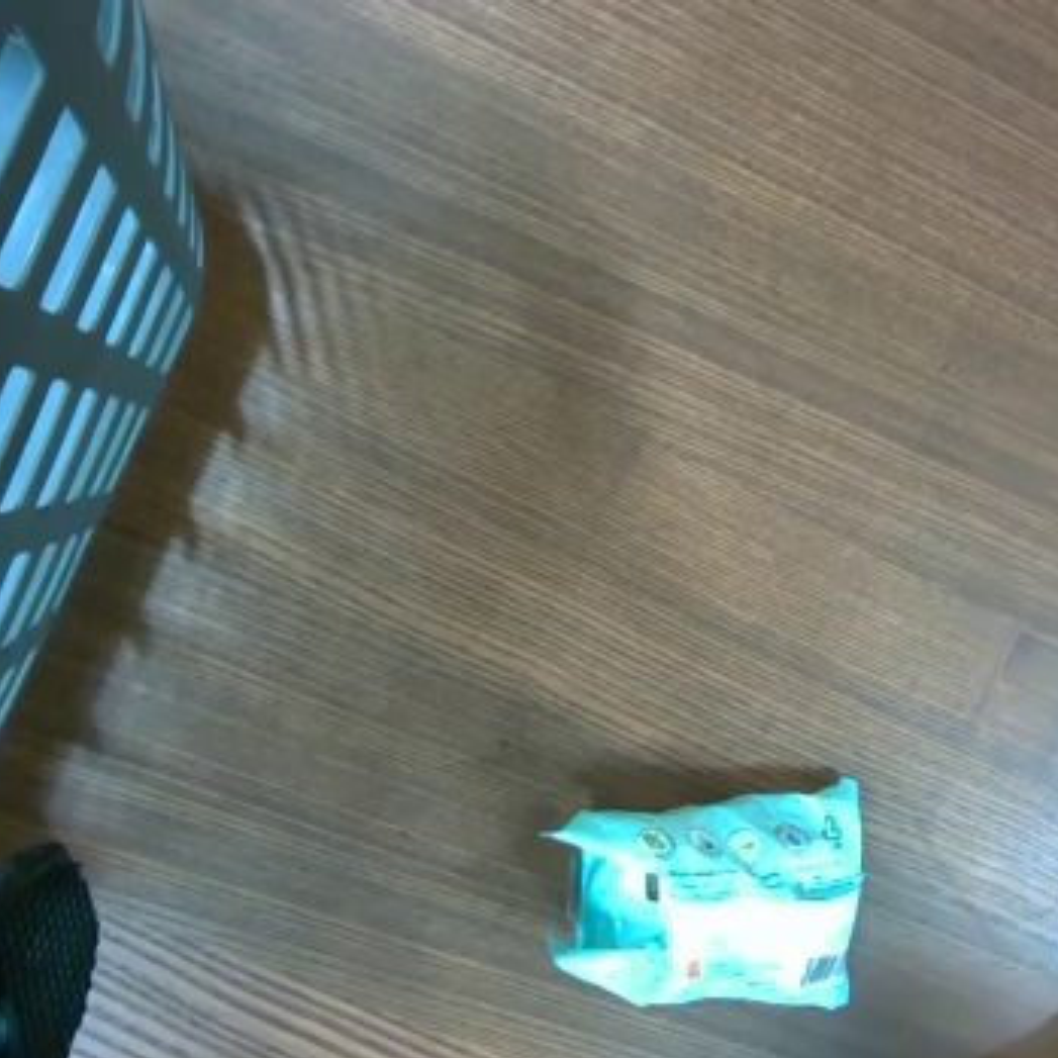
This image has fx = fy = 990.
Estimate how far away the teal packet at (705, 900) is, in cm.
33.5
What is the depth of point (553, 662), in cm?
34.2
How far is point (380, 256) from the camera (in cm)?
32.6
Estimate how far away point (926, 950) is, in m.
0.37
